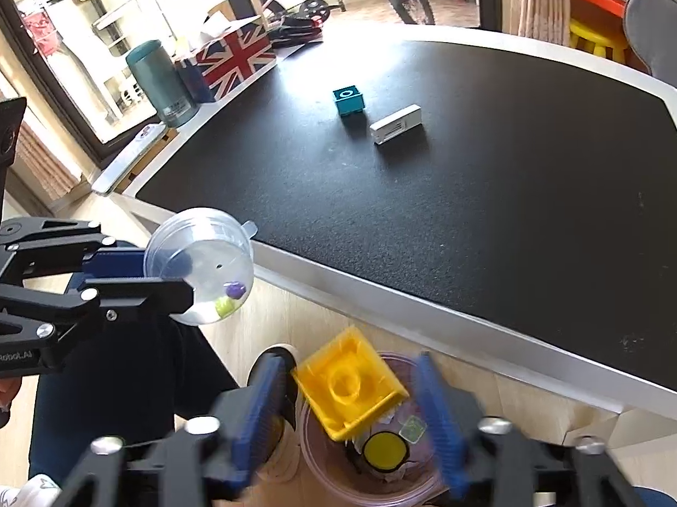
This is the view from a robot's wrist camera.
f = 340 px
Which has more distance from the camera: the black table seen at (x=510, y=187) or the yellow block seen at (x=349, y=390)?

The black table

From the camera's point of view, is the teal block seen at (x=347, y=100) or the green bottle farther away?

The green bottle

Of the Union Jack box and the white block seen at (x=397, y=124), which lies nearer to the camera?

The white block

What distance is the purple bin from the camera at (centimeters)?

41.3 cm

